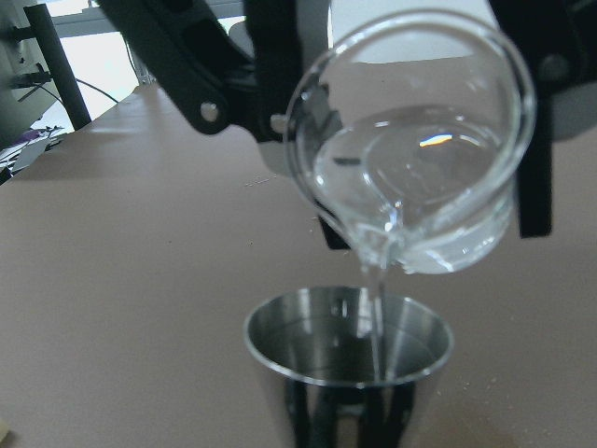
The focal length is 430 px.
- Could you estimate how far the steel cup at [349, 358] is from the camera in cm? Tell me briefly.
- Somewhere near 11.8 cm.
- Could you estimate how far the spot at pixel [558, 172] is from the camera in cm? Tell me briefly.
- Somewhere near 52.3 cm.
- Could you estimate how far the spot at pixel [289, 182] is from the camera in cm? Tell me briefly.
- Somewhere near 58.0 cm.
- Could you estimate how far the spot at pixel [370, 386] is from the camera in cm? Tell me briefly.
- Somewhere near 8.3 cm.
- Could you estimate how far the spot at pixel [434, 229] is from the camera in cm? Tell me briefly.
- Somewhere near 8.7 cm.
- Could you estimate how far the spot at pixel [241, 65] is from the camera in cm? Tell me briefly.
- Somewhere near 9.8 cm.
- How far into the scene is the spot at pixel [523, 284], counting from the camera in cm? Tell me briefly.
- 36.7 cm.
